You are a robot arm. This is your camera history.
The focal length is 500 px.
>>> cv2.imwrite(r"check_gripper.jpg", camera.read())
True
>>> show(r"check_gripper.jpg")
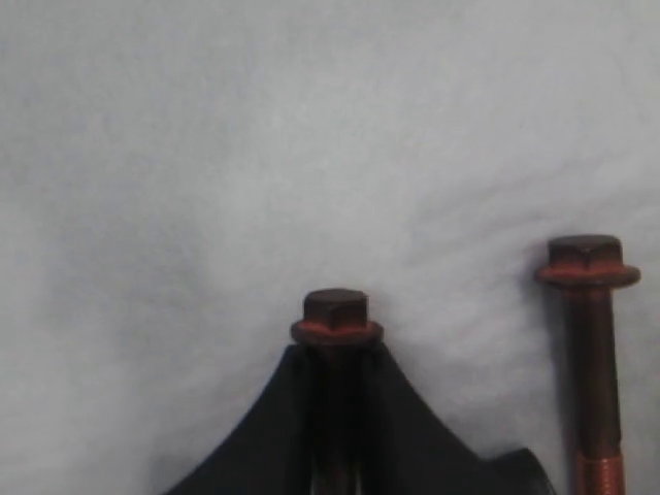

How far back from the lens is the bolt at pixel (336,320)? Roughly 10.1 cm
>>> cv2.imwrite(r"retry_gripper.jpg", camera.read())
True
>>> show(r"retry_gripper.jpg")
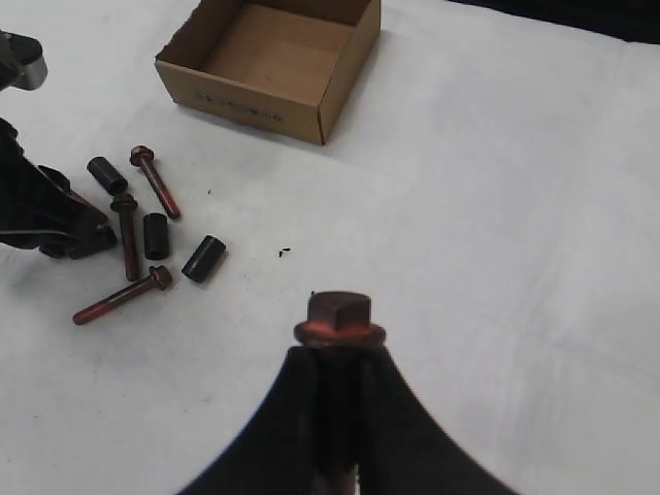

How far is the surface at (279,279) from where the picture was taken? Roughly 37.6 cm
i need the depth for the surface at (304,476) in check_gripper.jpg Roughly 6.2 cm
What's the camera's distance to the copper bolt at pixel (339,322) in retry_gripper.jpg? Roughly 10.1 cm
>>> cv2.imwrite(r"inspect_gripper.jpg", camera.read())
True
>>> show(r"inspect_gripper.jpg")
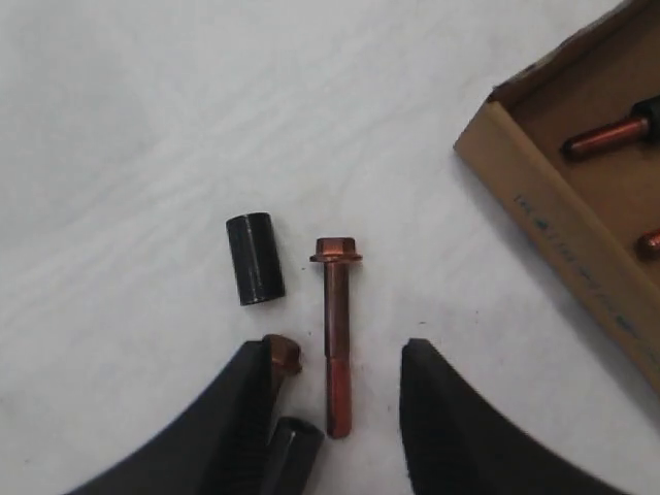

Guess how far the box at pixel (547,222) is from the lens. Roughly 17.1 cm
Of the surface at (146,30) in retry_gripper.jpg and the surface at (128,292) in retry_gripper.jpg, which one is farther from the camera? The surface at (146,30) in retry_gripper.jpg
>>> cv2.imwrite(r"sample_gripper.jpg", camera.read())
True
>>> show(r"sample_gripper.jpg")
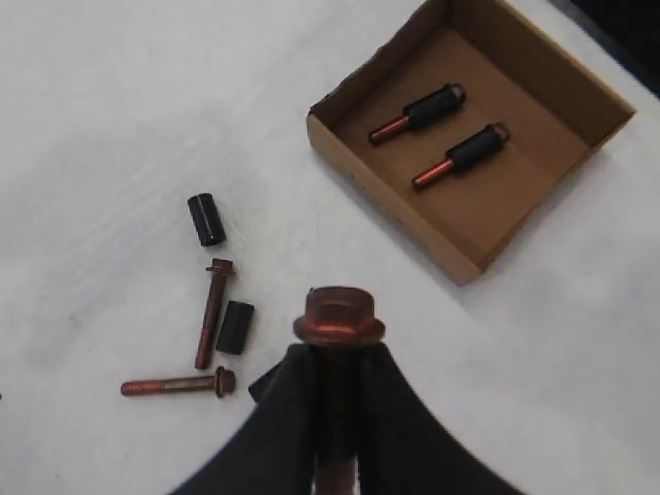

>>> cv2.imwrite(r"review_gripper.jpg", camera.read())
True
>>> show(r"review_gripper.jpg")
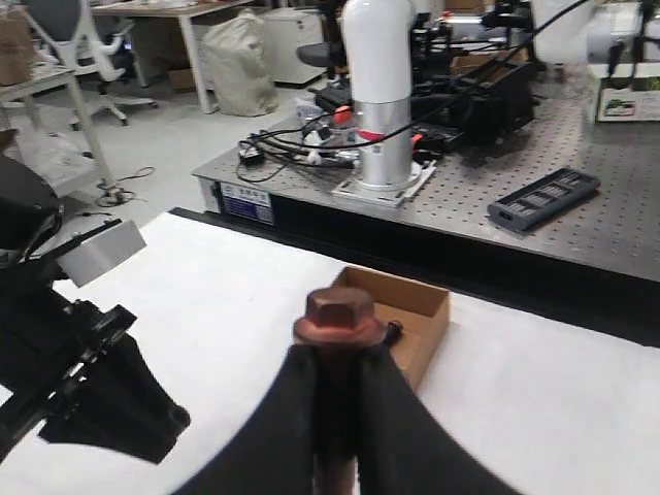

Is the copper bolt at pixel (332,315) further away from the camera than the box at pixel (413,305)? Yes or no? No
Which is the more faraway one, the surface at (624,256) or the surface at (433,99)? The surface at (433,99)
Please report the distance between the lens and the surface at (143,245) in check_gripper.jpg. Roughly 11.7 cm
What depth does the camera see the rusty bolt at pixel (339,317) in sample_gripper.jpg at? Roughly 10.1 cm
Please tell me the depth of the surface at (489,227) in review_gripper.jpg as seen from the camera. Roughly 72.4 cm
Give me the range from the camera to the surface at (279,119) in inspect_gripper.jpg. Roughly 21.2 cm
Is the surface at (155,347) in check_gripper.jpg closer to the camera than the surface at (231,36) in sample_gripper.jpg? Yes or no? Yes
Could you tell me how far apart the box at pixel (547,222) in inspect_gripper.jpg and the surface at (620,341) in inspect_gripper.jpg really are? Roughly 5.2 cm
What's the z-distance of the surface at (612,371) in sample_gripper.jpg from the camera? Roughly 34.0 cm
